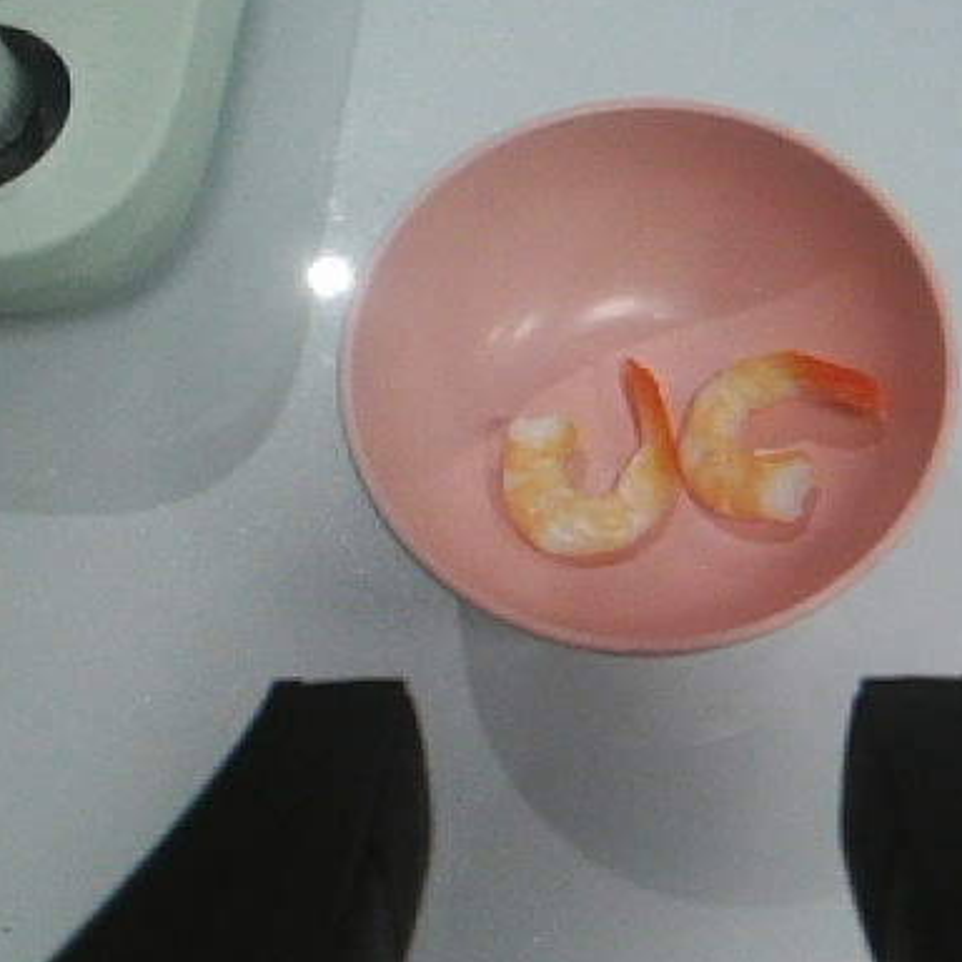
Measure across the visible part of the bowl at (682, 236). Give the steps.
Actual size ≈ 13.6 cm
Edges: (341, 377), (953, 377)
Apparent size = 953 - 341 = 612 px
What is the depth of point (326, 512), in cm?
32.5
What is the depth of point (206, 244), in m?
0.358
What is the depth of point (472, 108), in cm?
37.5
